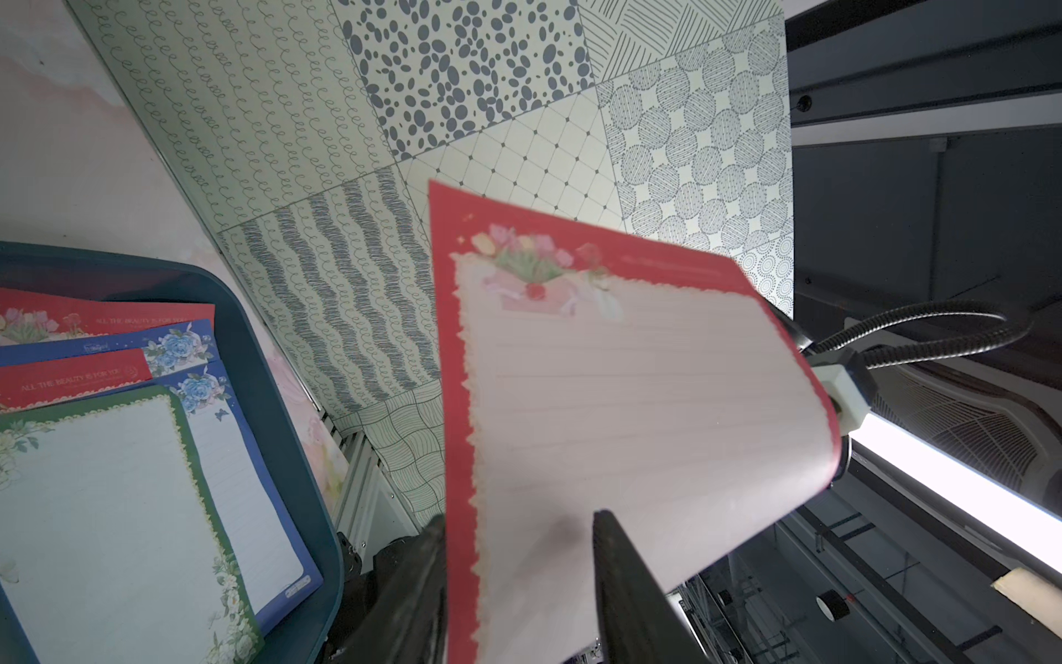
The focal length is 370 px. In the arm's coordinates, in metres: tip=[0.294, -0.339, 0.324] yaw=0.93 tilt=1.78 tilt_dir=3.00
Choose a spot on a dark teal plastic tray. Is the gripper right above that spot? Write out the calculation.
Dark teal plastic tray: pixel (90, 275)
Spot straight below the gripper: below the picture
Gap right in the picture ≈ -0.218 m
Gap up in the picture ≈ 0.173 m
Picture right, in the arm's axes = (cos(yaw), sin(yaw)) = (cos(0.93), sin(0.93)) = (0.598, 0.802)
Picture up, in the arm's axes = (-sin(yaw), cos(yaw)) = (-0.802, 0.598)
Move = gap right × picture right + gap up × picture up = -0.218 × (0.598, 0.802) + 0.173 × (-0.802, 0.598) = (-0.269, -0.071) m
New position = tip + move = (0.294, -0.339) + (-0.269, -0.071) = (0.025, -0.410) m
Distance to move = √((-0.269)² + (-0.071)²) = 0.278 m
Lined up (within 0.02 m)? 0.278 ≥ 0.02, so no
